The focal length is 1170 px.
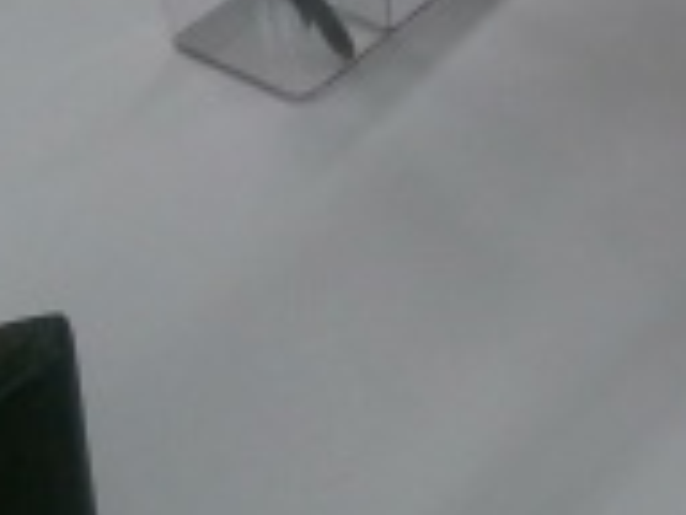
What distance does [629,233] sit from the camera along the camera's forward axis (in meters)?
0.30

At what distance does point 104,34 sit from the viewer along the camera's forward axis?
391mm

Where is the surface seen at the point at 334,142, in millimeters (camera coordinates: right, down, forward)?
(-1, -33, 344)

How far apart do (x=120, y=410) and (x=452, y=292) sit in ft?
0.28

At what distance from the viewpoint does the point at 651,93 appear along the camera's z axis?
0.34m

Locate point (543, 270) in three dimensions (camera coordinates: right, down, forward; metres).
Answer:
(0.053, 0.004, 0.299)

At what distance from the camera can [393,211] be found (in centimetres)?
32.1

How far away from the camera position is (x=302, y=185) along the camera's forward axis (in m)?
0.33

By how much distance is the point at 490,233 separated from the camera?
0.31 metres

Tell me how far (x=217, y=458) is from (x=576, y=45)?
0.18m

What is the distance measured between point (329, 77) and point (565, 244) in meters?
0.10

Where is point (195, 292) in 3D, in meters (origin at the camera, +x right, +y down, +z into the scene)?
(-0.036, 0.009, 0.308)

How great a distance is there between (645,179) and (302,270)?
0.323ft

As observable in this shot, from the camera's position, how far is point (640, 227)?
0.31m

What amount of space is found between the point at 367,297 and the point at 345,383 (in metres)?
0.03

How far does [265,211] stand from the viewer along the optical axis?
32.7 cm

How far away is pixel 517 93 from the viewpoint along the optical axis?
0.35 meters

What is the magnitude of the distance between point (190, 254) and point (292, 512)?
3.41 inches
